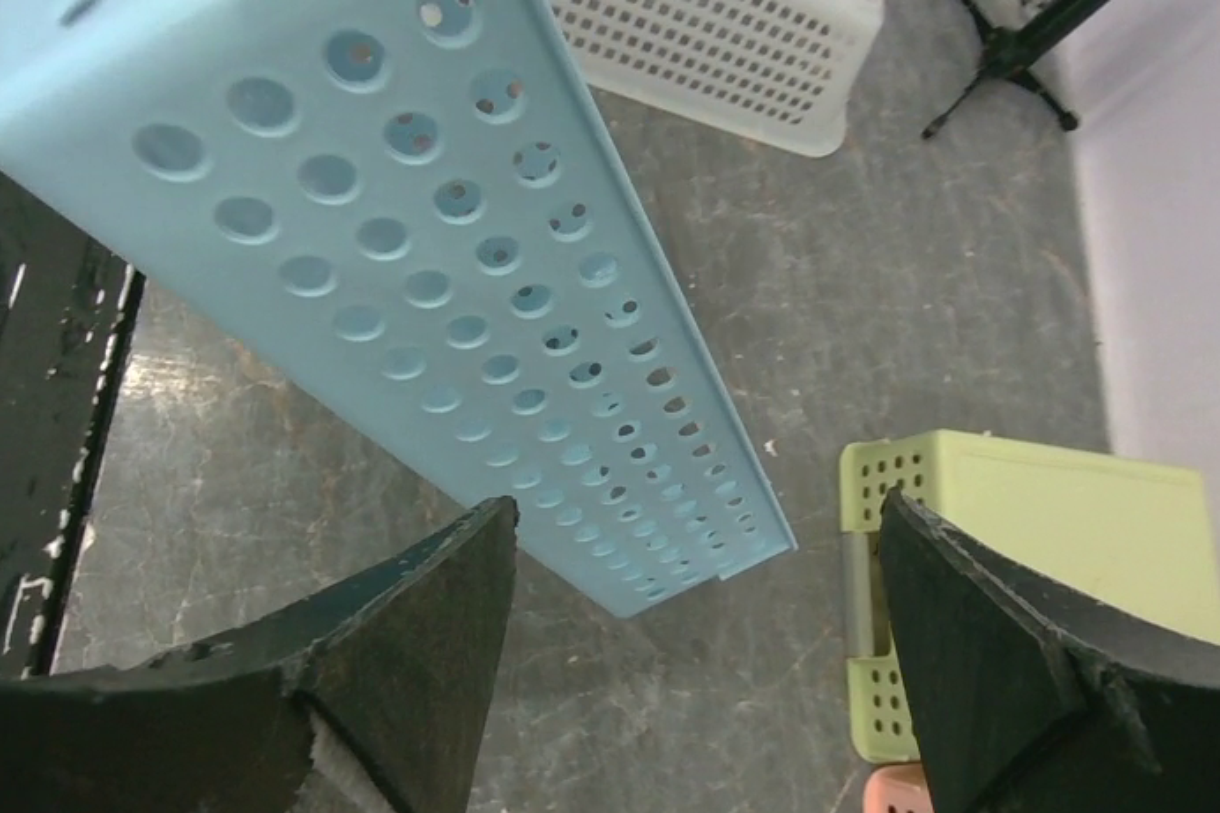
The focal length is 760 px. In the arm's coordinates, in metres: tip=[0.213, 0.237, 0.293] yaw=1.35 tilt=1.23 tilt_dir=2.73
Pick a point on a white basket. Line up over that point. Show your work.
White basket: pixel (737, 62)
Going straight down, the gripper lands at: (439, 601)
Error right in the picture ≈ 0.150 m
Error up in the picture ≈ 0.356 m
Picture right, in the arm's axes = (cos(yaw), sin(yaw)) = (cos(1.35), sin(1.35)) = (0.219, 0.976)
Picture up, in the arm's axes = (-sin(yaw), cos(yaw)) = (-0.976, 0.219)
Move = error right * picture right + error up * picture up = 0.150 * (0.219, 0.976) + 0.356 * (-0.976, 0.219) = (-0.315, 0.224) m
Target = tip + move = (0.213, 0.237) + (-0.315, 0.224) = (-0.102, 0.461) m
Distance to move = sqrt((-0.315)^2 + 0.224^2) = 0.387 m
Lined up before moving (within 0.02 m)? 0.387 >= 0.02, so no
